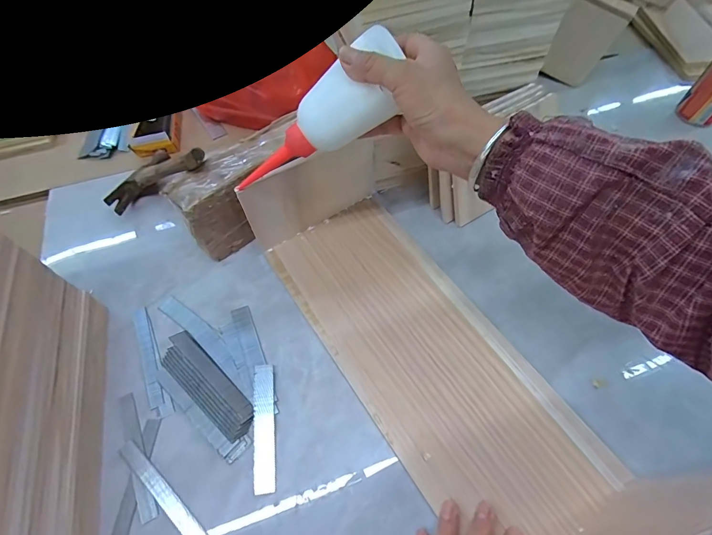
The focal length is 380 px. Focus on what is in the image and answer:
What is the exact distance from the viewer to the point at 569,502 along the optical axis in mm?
311

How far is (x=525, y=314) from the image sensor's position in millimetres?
401

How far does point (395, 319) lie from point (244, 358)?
16.0cm

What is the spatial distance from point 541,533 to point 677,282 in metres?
0.222

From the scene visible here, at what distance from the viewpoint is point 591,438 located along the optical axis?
337mm

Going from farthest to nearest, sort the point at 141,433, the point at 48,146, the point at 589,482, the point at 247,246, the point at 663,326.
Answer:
the point at 48,146
the point at 247,246
the point at 141,433
the point at 589,482
the point at 663,326

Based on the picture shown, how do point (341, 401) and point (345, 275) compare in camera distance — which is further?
point (345, 275)

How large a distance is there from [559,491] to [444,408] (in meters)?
0.110

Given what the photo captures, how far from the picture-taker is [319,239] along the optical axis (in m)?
0.455

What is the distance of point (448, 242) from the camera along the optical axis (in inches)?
17.99

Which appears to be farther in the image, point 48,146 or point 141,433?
point 48,146

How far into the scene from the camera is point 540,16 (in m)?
0.375

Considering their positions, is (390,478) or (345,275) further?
(345,275)

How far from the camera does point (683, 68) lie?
1.963 ft

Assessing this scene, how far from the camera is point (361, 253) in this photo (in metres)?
0.443

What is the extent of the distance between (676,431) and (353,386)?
0.298 meters

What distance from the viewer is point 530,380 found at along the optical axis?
36.2 centimetres

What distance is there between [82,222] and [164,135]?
0.159m

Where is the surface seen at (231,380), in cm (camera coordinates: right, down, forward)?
(-12.3, 11.1, 37.3)

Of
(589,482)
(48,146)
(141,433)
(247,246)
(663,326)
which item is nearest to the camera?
(663,326)

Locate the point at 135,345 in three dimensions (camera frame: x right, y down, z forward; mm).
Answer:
(-234, 83, 400)

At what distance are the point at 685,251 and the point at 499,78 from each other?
29.4cm

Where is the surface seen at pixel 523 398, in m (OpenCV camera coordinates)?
(0.157, 0.122, 0.354)
